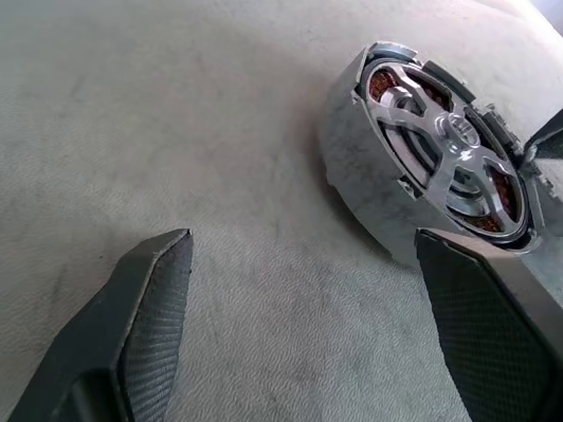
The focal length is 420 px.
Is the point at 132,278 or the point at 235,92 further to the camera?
the point at 235,92

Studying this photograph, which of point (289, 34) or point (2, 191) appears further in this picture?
point (289, 34)

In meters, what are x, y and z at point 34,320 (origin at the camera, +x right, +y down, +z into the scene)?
(-0.046, 0.021, 0.075)

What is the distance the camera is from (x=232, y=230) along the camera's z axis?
0.111 m

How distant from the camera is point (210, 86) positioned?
0.450ft

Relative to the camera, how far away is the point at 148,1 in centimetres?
14.3

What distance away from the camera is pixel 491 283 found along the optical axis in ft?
0.234

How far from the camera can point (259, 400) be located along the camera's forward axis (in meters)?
0.090

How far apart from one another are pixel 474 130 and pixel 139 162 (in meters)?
0.113

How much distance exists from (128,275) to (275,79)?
102 mm

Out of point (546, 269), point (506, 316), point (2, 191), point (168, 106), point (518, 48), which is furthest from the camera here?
point (518, 48)

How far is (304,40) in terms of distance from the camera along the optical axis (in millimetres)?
184

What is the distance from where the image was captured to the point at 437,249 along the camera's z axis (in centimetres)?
9.4

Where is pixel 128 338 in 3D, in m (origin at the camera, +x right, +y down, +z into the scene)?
(-0.025, 0.021, 0.067)

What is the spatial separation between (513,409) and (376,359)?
5.0cm

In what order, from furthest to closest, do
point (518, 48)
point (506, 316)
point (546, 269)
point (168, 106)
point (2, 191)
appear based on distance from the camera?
point (518, 48) > point (546, 269) > point (168, 106) > point (2, 191) > point (506, 316)

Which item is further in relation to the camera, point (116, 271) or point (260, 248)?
point (260, 248)

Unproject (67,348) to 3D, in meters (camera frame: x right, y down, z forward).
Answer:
(-0.036, 0.023, 0.068)

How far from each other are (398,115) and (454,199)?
0.031 m

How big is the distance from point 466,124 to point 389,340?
0.078 metres

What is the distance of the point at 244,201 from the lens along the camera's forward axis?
11.9cm

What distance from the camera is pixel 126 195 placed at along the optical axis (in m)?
0.100

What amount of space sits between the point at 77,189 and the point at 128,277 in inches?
1.13
